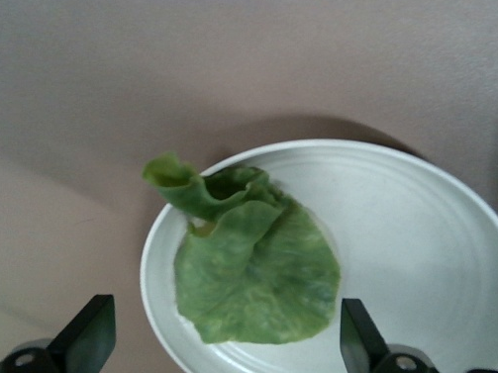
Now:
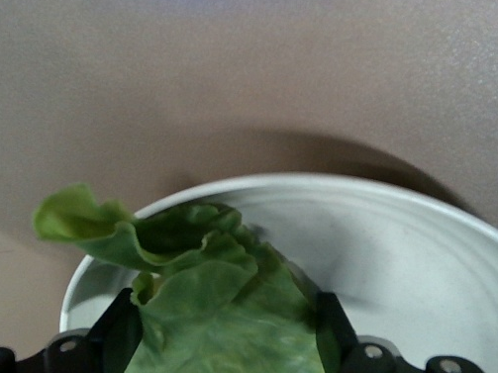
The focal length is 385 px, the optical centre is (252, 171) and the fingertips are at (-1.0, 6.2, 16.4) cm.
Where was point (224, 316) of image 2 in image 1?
[259, 252]
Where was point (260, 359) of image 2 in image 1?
[288, 285]
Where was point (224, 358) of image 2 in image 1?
[260, 289]
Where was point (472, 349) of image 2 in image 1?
[438, 267]
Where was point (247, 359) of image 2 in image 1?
[277, 289]
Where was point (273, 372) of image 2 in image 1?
[298, 294]
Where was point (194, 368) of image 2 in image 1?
[238, 298]
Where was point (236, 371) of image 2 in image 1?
[269, 299]
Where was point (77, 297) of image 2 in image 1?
[154, 242]
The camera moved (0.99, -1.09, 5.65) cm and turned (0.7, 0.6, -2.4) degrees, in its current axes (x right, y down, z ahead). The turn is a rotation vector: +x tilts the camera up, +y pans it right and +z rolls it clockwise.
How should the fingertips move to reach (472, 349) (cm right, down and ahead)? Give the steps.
In image 1: (438, 267)
Lens distortion: small
Corrected for the turn = (438, 267) rotated by (-0.7, -0.6, 2.4) degrees = (429, 279)
Disparity in y = 279 − 349 = -70 px
Pixels from centre = 279 − 171 = 108 px
Depth = (focal length × move down − pixels from centre × move ahead) ÷ disparity = (385 × (-1.09) − 108 × 5.65) ÷ (-70) = (-419.65 − 610.2) ÷ (-70) = -1029.85 ÷ (-70) = 14.7 cm
Right of the camera = (x − centre x) × depth ÷ focal length = (472 − 252) × 14.7 ÷ 385 = 8.4 cm
Down from the camera = (y − centre y) × depth ÷ focal length = (349 − 171) × 14.7 ÷ 385 = 6.8 cm
Offset = (right, down, depth) − fingertips = (8.4, 6.8, 14.7) − (-1.0, 6.2, 16.4) = (9.4, 0.6, -1.7) cm
Between the fingers? no
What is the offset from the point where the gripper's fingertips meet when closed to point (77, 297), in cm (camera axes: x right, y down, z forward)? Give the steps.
In image 1: (154, 242)
Lens distortion: small
Corrected for the turn = (154, 242) rotated by (-0.7, -0.6, 2.4) degrees = (146, 243)
Disparity in x = 146 − 77 = 69 px
Pixels from centre = 146 − 252 = -106 px
Depth = (focal length × move right − pixels from centre × move ahead) ÷ disparity = (385 × 0.99 − (-106) × 5.65) ÷ 69 = (381.15 − (-598.9)) ÷ 69 = 980.05 ÷ 69 = 14.2 cm
Right of the camera = (x − centre x) × depth ÷ focal length = (77 − 252) × 14.2 ÷ 385 = -6.5 cm
Down from the camera = (y − centre y) × depth ÷ focal length = (297 − 171) × 14.2 ÷ 385 = 4.6 cm
Offset = (right, down, depth) − fingertips = (-6.5, 4.6, 14.2) − (-1.0, 6.2, 16.4) = (-5.5, -1.6, -2.2) cm
Between the fingers? no
